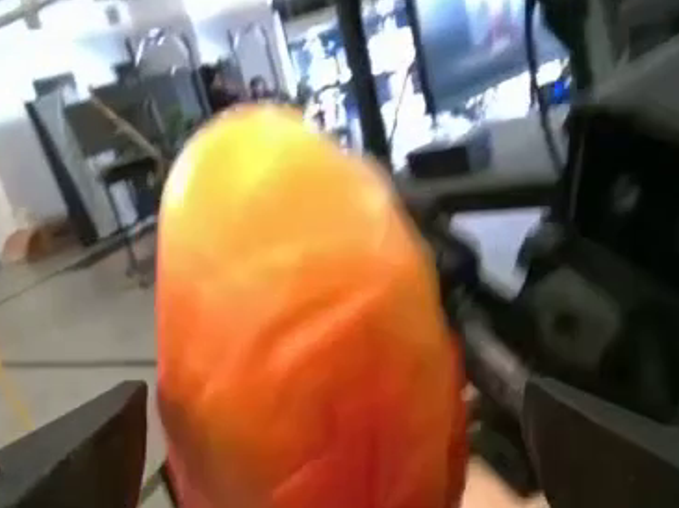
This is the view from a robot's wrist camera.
Tell me the distance from the viewpoint to the large red-orange fruit. No need to be exact. Use a full sentence. The z-distance from the camera to the large red-orange fruit is 9 cm.
